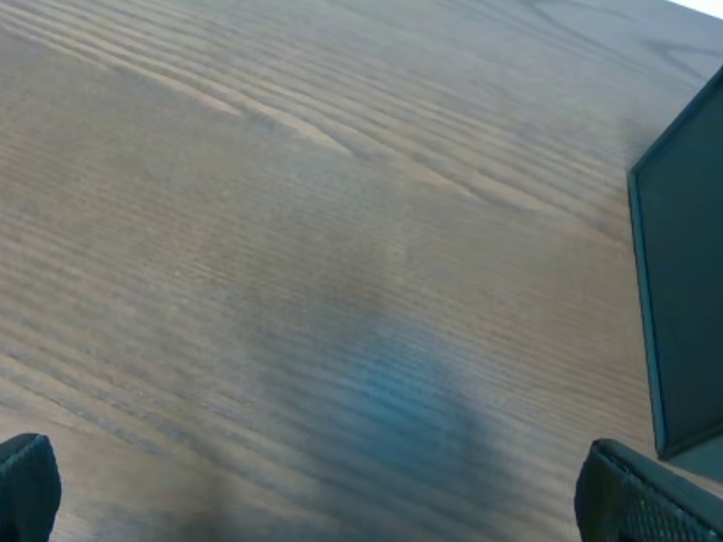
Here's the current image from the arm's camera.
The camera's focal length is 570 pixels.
Query: Camera distance of pixel x=443, y=488?
A. 454 millimeters
B. 213 millimeters
C. 47 millimeters
D. 100 millimeters
Result: B
Query: Estimate the distance between the camera and pixel x=238, y=152.
A. 113 millimeters
B. 454 millimeters
C. 180 millimeters
D. 286 millimeters
Result: D
Query: Which sits closer to the camera, pixel x=291, y=151 or pixel x=200, y=16, in this frame?
A. pixel x=291, y=151
B. pixel x=200, y=16
Result: A
Query: Roughly how far is pixel x=443, y=488 from pixel x=379, y=11 in the actual scene?
A. 326 millimeters
B. 186 millimeters
Result: A
Query: Report the depth value at pixel x=191, y=154.
A. 577 millimeters
B. 276 millimeters
Result: B
Query: How far is pixel x=238, y=152 located from pixel x=275, y=104?
A. 47 millimeters
B. 88 millimeters
Result: A
